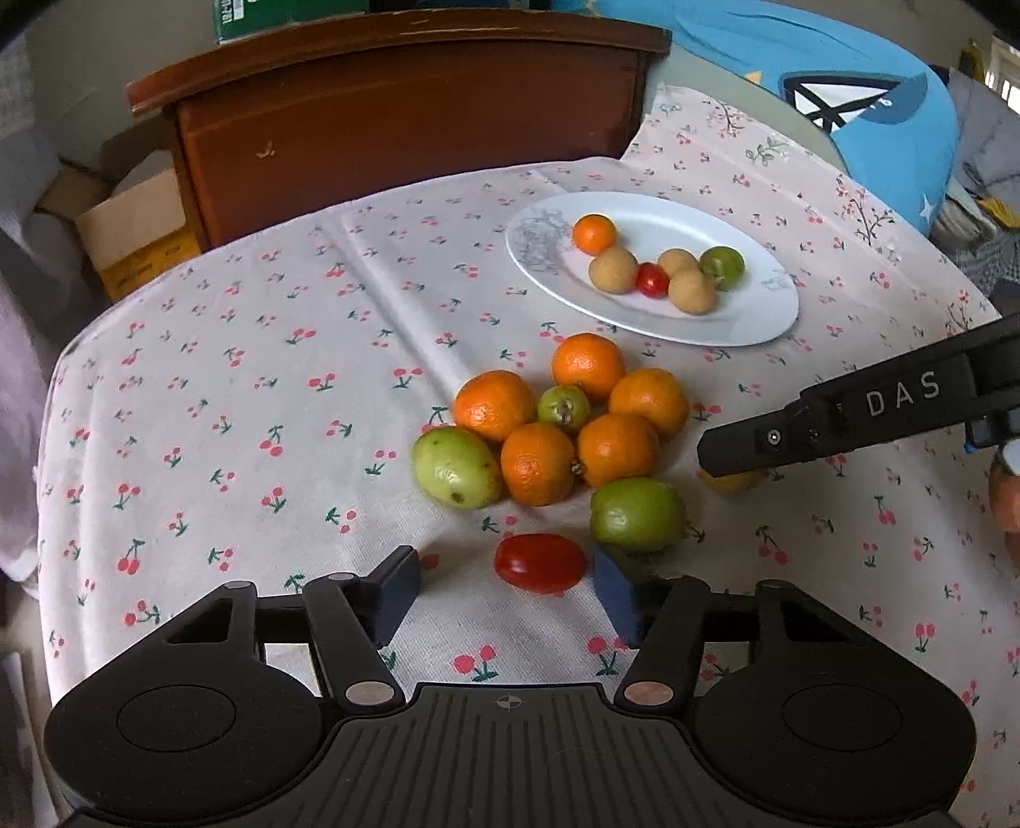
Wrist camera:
**Would someone who claims the cherry-print cloth located at 235,421 lies right of the image centre be mistaken?**
yes

**Was the camera aimed too far right to have the white plate located at 759,311 centred?**
no

